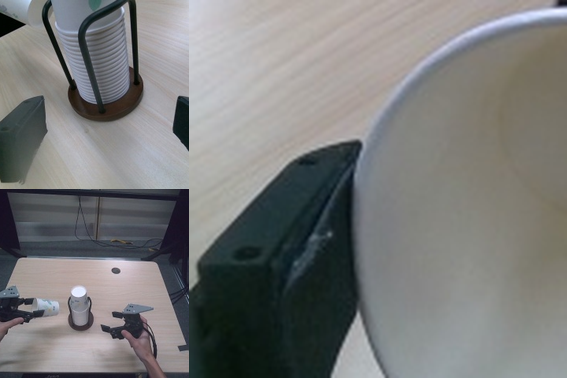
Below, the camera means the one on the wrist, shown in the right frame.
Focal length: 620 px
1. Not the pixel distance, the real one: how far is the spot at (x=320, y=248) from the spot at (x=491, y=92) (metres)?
Around 0.052 metres
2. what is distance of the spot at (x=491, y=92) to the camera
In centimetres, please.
Around 11.7 centimetres
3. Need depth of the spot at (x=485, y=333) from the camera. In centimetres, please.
Around 10.0 centimetres
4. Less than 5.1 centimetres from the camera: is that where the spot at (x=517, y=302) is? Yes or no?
No
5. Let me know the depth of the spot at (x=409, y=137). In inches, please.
Around 3.7 inches
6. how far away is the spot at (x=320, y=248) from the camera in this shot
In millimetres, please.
Around 81 millimetres
